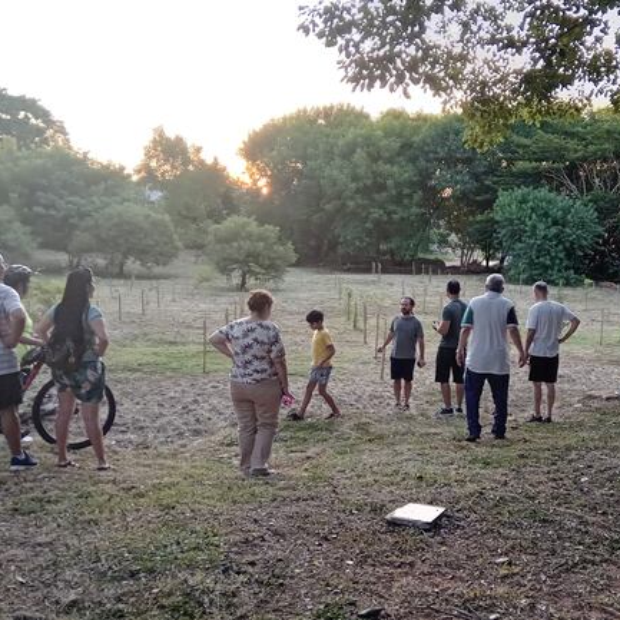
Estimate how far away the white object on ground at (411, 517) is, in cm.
453.9
